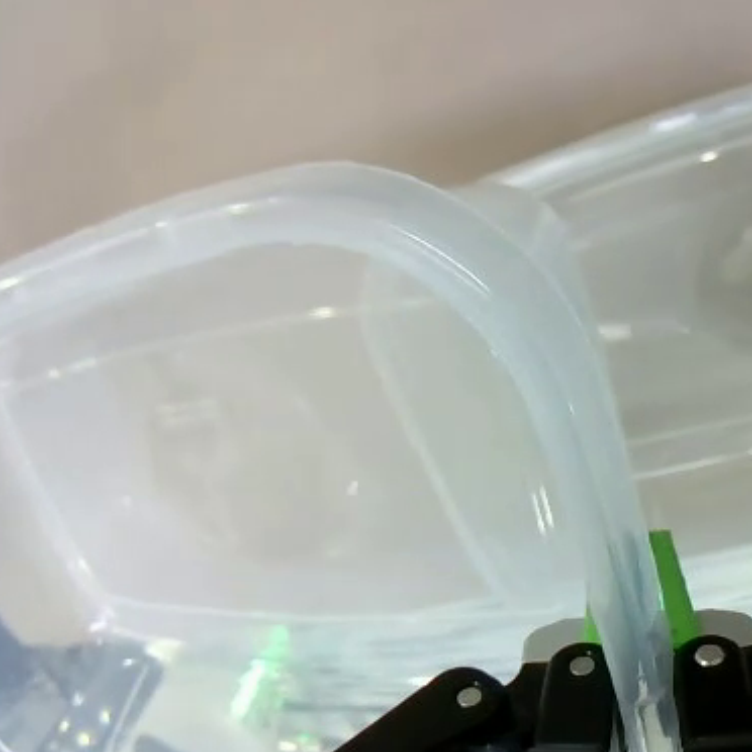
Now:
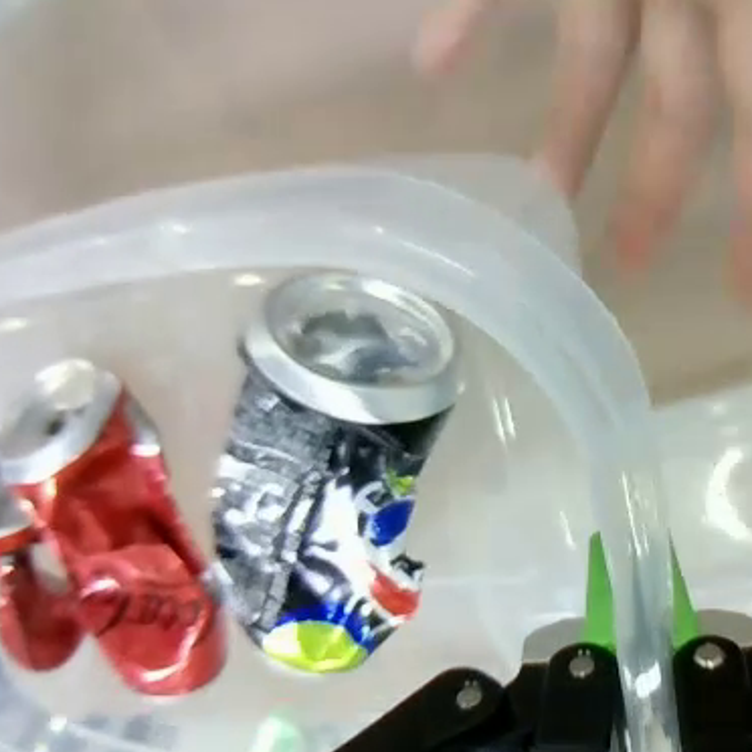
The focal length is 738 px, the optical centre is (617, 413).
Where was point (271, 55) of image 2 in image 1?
out of view
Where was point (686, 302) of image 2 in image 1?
[657, 24]
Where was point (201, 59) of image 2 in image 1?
out of view
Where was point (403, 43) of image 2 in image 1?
out of view
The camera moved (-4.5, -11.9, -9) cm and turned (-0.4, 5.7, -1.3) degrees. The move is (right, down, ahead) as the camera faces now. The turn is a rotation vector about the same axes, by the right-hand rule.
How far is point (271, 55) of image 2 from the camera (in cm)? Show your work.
Match in image 1: out of view, so can't triangulate
Estimated depth ≈ 33.5 cm
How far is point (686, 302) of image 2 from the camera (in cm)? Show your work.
Match in image 1: (657, 24)
Lens distortion: too large to triangulate
Estimated depth ≈ 39.3 cm
